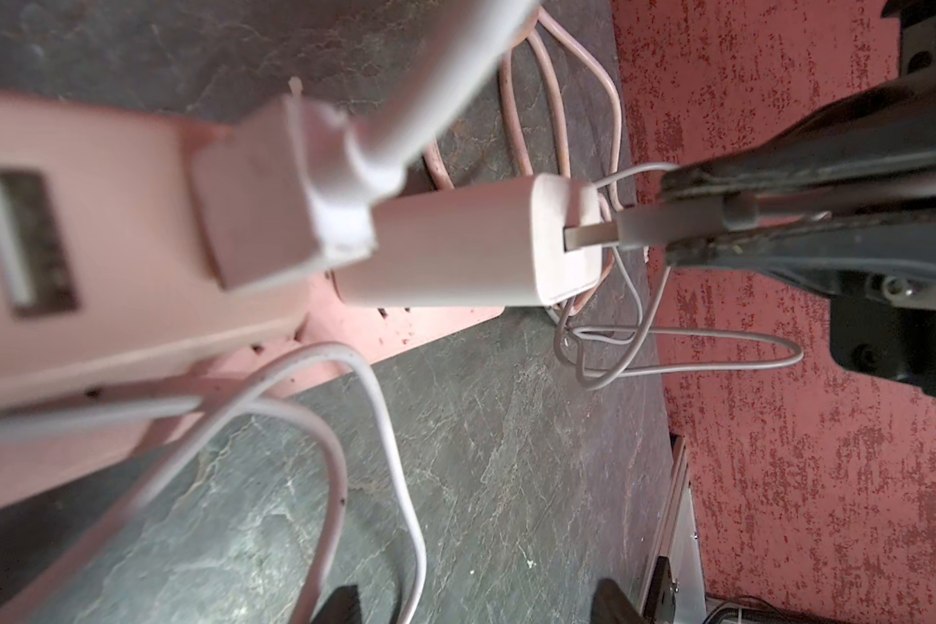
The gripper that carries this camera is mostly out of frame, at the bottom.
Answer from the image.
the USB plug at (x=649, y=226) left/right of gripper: right
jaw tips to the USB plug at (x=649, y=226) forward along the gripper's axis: 1.3 inches
